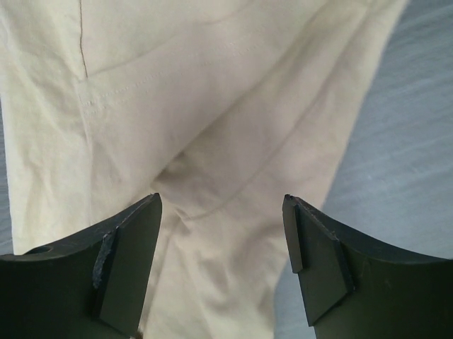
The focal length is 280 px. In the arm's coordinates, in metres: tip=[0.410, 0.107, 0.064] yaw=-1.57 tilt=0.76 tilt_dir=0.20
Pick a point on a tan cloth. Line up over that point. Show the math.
Tan cloth: pixel (219, 106)
Going straight down, the gripper lands at: (235, 186)
Error right in the image ~ -0.011 m
Error up in the image ~ 0.055 m
Image right, in the arm's axes = (cos(yaw), sin(yaw)) = (cos(-1.57), sin(-1.57)) = (0.001, -1.000)
Image up, in the arm's axes = (-sin(yaw), cos(yaw)) = (1.000, 0.001)
Move = error right * image right + error up * image up = -0.011 * (0.001, -1.000) + 0.055 * (1.000, 0.001) = (0.055, 0.011) m
Target = tip + move = (0.410, 0.107) + (0.055, 0.011) = (0.465, 0.118) m
Distance to move = sqrt(0.055**2 + 0.011**2) = 0.056 m
Lined up before moving (within 0.02 m)? 0.056 >= 0.02, so no
